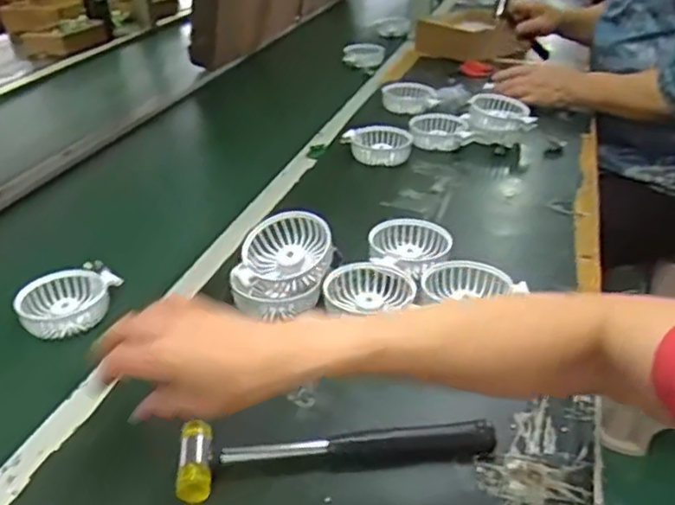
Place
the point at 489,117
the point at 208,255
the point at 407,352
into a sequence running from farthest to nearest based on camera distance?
the point at 489,117, the point at 208,255, the point at 407,352

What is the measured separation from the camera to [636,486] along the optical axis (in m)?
1.256

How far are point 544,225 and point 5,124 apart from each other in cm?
149.1

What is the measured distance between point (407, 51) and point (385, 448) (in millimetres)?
1243

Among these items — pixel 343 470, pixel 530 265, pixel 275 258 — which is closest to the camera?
pixel 343 470

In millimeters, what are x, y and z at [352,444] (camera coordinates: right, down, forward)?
(12, 146, 510)

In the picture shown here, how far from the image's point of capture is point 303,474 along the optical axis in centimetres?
51.4

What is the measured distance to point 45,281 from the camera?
2.373 ft

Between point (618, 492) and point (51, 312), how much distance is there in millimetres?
1067

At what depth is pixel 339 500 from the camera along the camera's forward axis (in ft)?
1.683

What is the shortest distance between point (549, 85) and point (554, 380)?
0.959m

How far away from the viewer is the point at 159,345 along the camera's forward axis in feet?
1.459

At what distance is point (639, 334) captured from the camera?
0.405 m

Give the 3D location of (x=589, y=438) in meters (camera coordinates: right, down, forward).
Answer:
(0.204, 0.151, 0.542)

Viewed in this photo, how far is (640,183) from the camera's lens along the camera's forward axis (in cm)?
121.3

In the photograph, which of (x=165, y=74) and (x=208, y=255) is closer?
(x=208, y=255)

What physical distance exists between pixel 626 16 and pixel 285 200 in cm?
77.7

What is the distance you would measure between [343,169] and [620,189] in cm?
54.9

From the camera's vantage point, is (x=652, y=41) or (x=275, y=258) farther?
(x=652, y=41)

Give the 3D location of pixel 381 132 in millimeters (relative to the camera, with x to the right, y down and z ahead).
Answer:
(68, -186, 1040)

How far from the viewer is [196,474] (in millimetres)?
476

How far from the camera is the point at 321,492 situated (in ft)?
1.688

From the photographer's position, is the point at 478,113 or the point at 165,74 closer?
the point at 478,113
